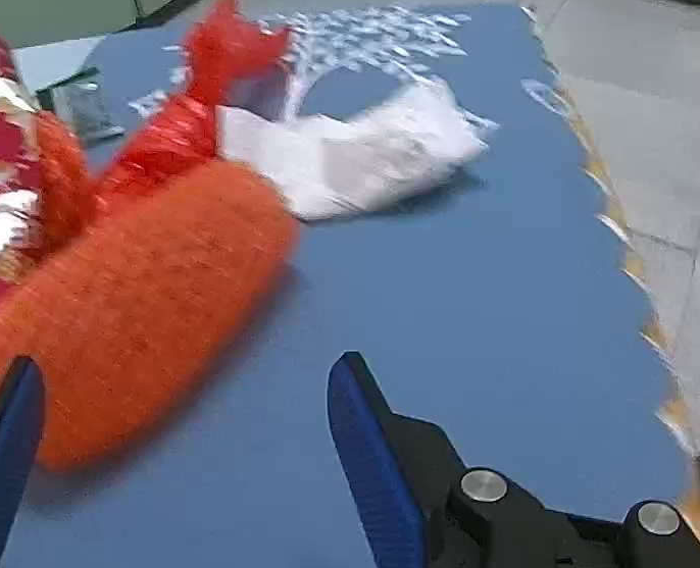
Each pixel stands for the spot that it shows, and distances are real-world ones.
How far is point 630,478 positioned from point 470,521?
13.7 centimetres

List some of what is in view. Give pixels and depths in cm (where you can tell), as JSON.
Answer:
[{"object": "table", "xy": [390, 326], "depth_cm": 22.9}, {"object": "white plastic bag", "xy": [368, 153], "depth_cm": 26.8}, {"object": "orange foam net sleeve", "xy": [146, 305]}]

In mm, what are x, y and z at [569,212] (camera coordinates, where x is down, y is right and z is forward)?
(-28, 99, 267)

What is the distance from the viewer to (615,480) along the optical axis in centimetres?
18.1

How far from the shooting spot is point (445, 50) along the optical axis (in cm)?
37.3

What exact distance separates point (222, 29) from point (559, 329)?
20.1cm

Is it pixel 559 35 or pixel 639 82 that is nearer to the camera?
pixel 639 82

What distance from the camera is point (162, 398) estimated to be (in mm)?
191

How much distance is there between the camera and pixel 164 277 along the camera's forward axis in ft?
0.62

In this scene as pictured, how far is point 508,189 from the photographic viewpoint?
0.28 meters

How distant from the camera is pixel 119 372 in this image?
0.584 feet

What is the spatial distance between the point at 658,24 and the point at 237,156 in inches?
68.85

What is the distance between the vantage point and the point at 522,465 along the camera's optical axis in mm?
187

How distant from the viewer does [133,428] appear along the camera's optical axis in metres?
0.18

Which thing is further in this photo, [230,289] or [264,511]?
[230,289]

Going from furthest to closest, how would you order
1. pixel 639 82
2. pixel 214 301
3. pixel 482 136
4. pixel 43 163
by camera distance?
1. pixel 639 82
2. pixel 482 136
3. pixel 43 163
4. pixel 214 301

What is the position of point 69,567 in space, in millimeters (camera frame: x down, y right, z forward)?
(89, -79, 164)

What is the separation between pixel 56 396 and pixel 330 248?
0.13m
